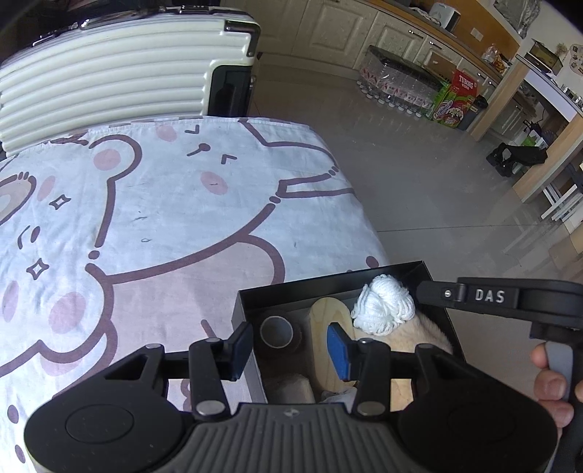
Prompt: From the camera, how far is pixel x=188, y=297?
A. 25.1 cm
B. 35.5 cm
Response: A. 25.1 cm

Prompt: From where this photo was taken, how far away is pixel x=215, y=92?
A. 20.4 cm
B. 11.2 cm
C. 37.2 cm
D. 6.1 cm
Response: C. 37.2 cm

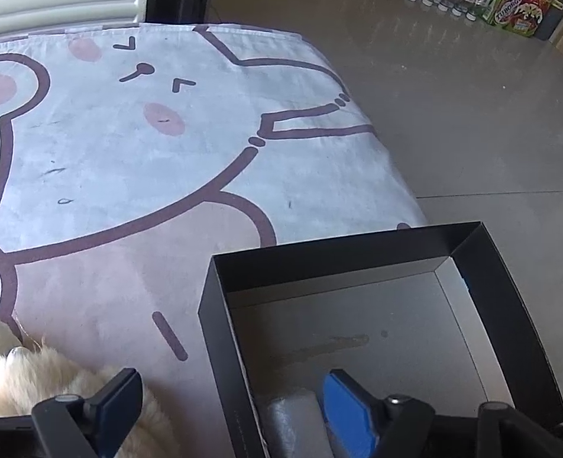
Prompt: From the camera, how far is pixel x=39, y=381?
A. 33.9 cm
B. 7.7 cm
C. 16.1 cm
Response: C. 16.1 cm

Prompt: From where this photo was taken, how far away is pixel x=126, y=451?
A. 9.4 cm
B. 16.2 cm
Response: B. 16.2 cm

